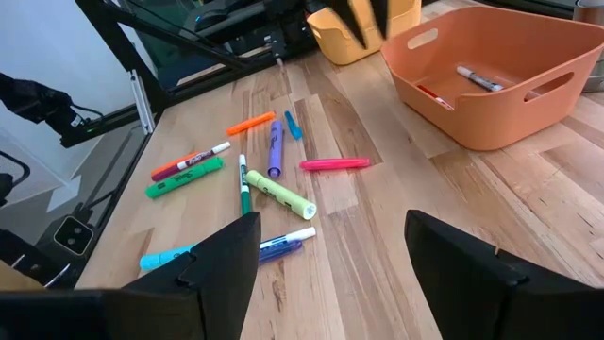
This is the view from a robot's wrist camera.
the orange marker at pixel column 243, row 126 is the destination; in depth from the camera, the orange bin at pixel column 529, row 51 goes farther
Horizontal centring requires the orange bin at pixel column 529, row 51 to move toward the left.
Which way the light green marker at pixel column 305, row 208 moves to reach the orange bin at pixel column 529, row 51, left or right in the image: right.
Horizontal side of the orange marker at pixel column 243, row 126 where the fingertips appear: right
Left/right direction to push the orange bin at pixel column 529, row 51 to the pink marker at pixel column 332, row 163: left.
